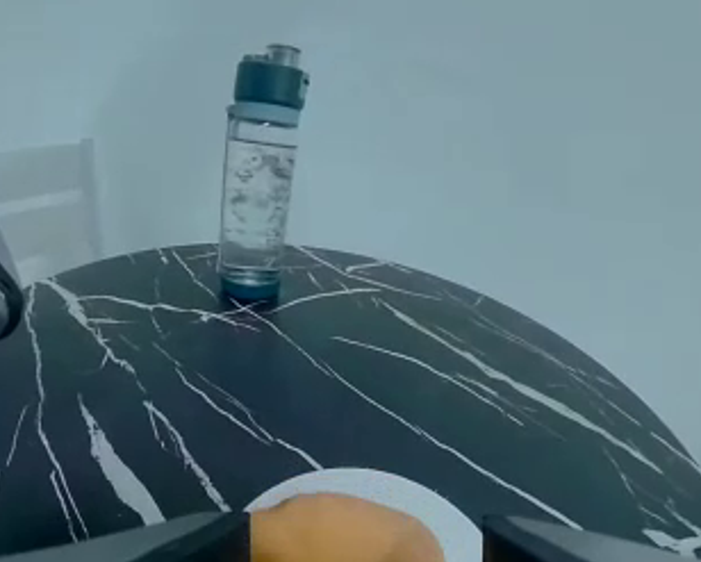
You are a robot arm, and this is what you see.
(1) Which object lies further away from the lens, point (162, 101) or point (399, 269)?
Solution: Point (162, 101).
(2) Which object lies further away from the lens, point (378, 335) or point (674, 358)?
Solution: Point (674, 358).
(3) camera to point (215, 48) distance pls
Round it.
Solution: 25 inches.
